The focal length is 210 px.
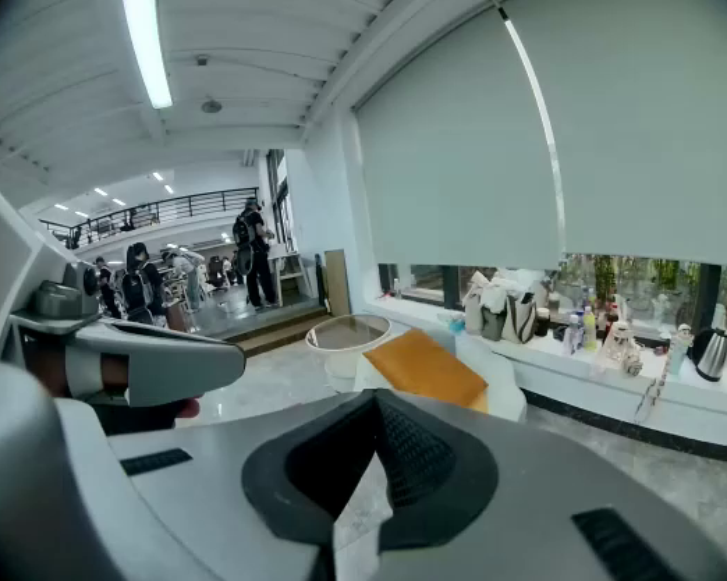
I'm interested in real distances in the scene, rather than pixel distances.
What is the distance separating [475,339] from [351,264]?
1575mm

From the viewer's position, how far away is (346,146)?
6.486 ft

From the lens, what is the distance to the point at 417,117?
135.3 cm

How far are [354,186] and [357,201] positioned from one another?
16.7 centimetres

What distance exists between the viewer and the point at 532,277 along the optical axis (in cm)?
124.1

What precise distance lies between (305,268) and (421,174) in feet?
7.41

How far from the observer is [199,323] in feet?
9.32

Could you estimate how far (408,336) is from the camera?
1.17m

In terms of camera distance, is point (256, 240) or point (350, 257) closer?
point (350, 257)

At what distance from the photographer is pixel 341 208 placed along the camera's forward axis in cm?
225.4

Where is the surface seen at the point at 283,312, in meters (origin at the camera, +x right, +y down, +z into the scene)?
(-1.141, 0.318, 2.914)

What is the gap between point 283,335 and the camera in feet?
8.32

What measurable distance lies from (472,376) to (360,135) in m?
2.44

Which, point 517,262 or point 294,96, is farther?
point 294,96

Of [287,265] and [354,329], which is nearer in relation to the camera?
[354,329]

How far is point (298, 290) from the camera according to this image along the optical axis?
378.0cm

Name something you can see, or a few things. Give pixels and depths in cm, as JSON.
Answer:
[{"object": "pillow", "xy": [429, 365], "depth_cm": 98.6}]

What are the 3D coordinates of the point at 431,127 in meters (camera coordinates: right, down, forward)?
(0.489, -1.215, 1.285)
